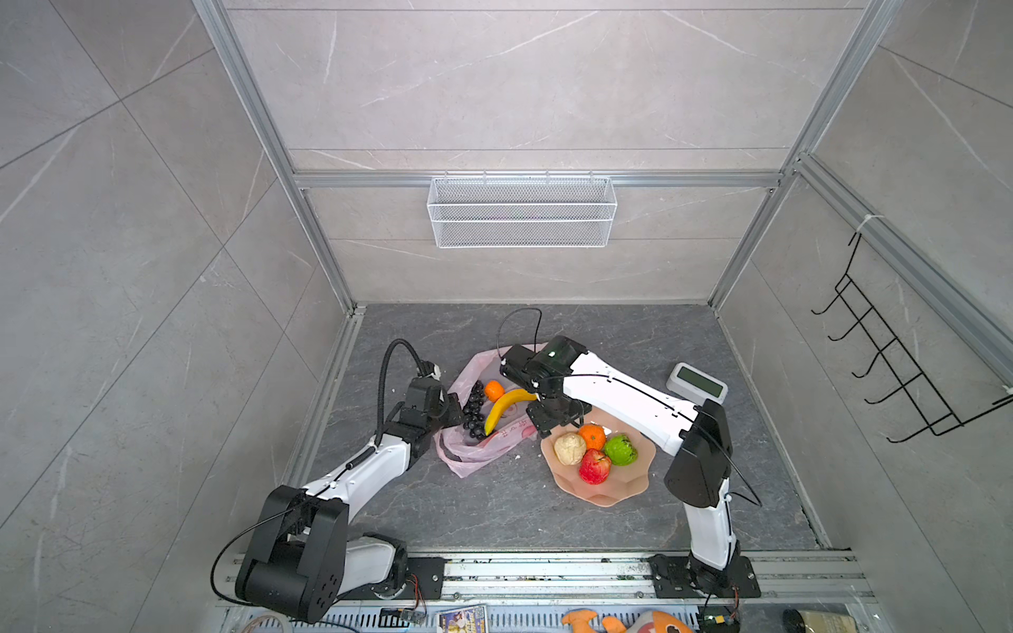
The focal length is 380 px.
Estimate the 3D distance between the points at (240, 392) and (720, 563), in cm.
94.6
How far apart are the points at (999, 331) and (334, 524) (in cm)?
90.1
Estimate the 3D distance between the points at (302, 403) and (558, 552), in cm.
75.8
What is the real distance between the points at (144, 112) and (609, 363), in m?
1.05
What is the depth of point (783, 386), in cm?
98.2
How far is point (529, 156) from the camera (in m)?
0.91
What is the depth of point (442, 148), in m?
0.89
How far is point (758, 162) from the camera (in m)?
0.93
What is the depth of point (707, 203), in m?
1.01
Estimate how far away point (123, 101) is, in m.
0.55
